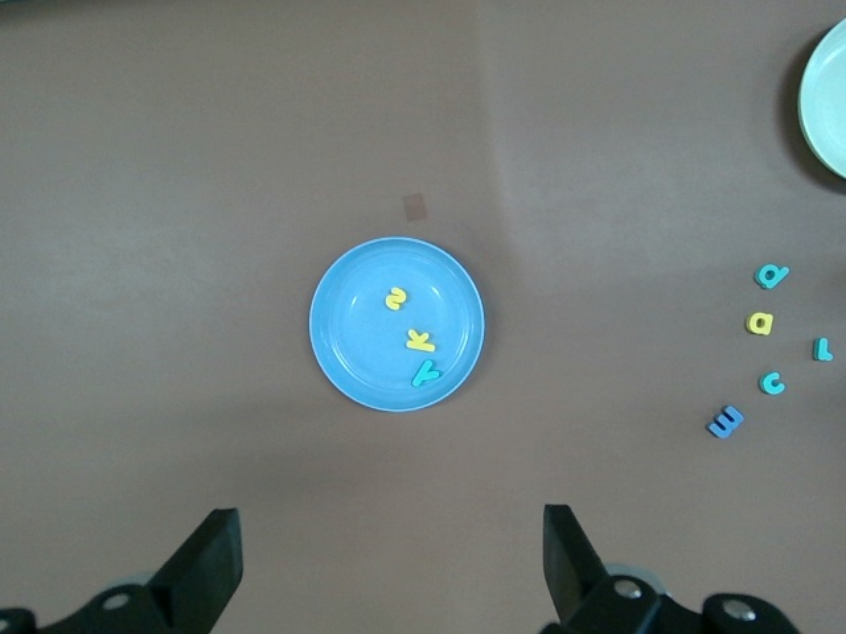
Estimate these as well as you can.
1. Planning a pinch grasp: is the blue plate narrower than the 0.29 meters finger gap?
yep
